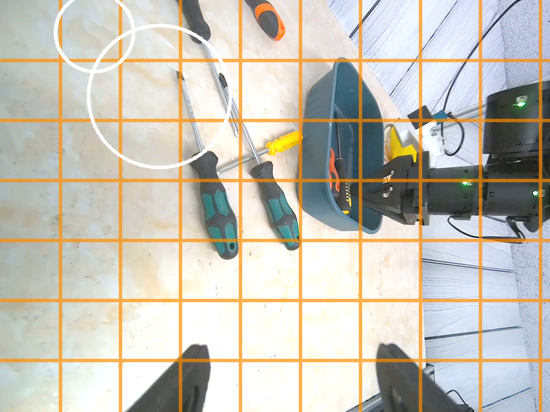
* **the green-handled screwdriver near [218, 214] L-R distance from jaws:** Left 63 mm
